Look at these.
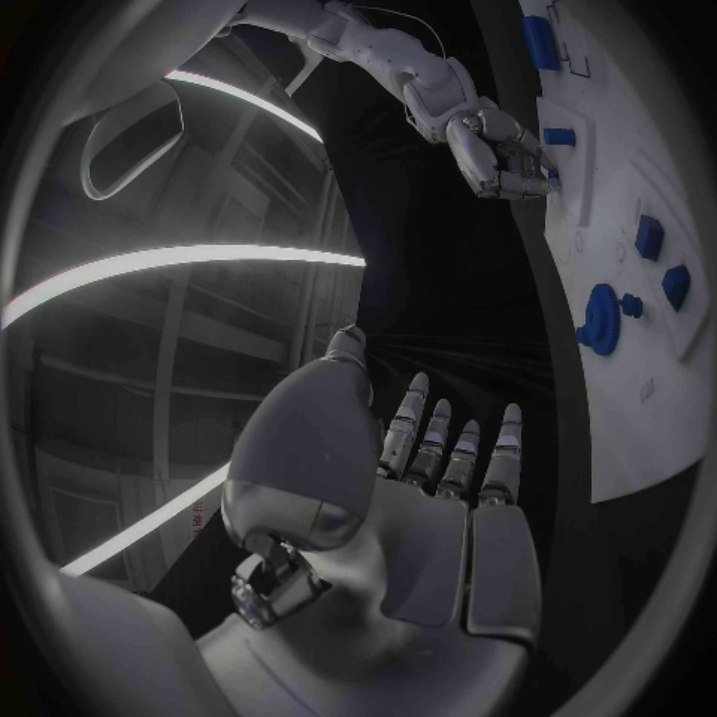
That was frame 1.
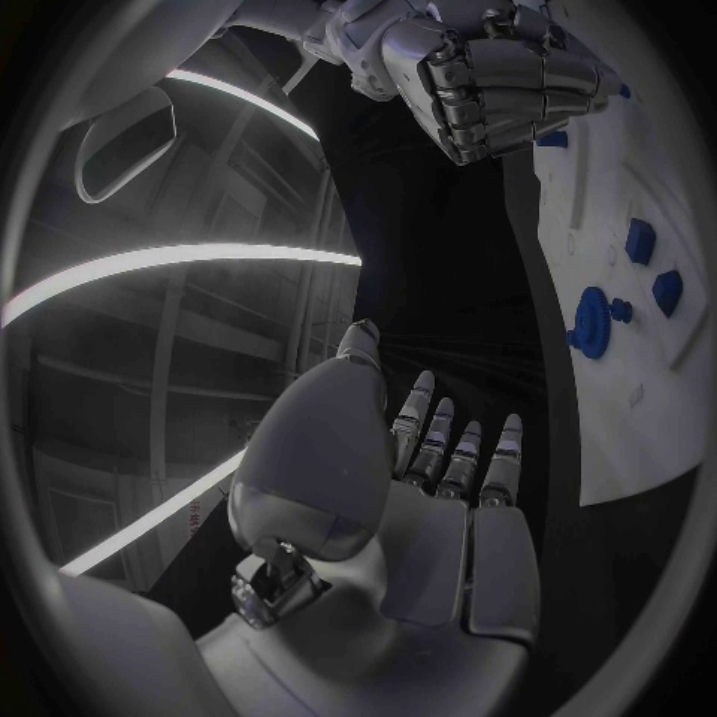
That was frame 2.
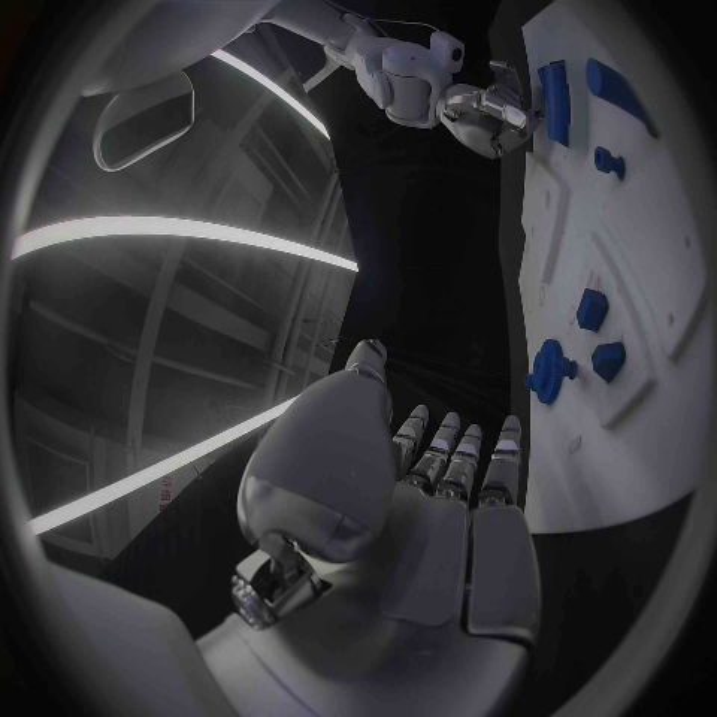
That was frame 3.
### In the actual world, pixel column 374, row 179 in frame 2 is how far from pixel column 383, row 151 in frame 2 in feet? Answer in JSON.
{"answer_ft": 0.6}

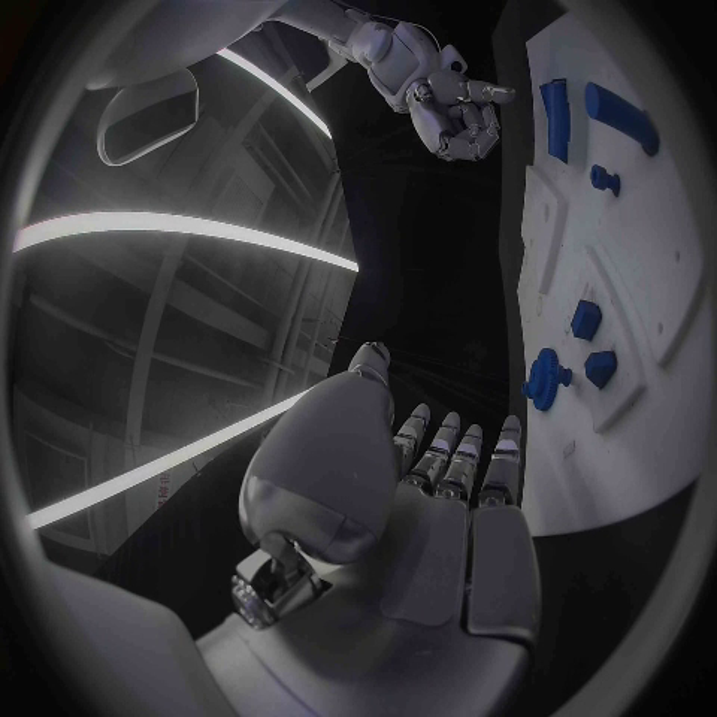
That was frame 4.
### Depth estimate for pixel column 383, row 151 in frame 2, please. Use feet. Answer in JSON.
{"answer_ft": 3.5}

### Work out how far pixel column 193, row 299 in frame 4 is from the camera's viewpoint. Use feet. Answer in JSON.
{"answer_ft": 5.1}

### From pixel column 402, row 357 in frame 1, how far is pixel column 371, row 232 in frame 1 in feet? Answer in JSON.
{"answer_ft": 2.9}

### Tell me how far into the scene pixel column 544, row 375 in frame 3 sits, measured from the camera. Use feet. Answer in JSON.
{"answer_ft": 0.5}

